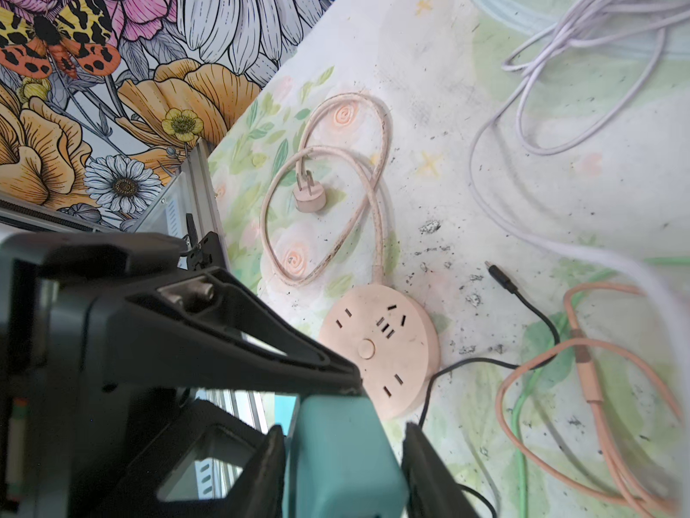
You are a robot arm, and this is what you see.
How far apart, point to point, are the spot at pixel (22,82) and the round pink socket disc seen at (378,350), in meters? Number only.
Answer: 0.587
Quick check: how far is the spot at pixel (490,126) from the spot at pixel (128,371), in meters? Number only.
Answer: 0.289
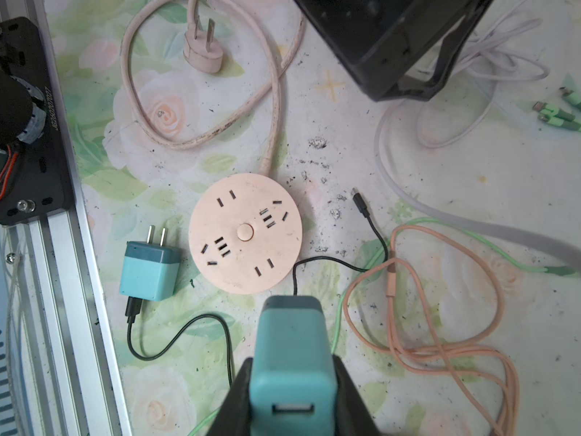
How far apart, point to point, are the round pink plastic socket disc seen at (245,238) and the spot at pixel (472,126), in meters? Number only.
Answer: 0.252
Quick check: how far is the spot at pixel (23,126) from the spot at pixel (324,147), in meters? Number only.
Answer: 0.287
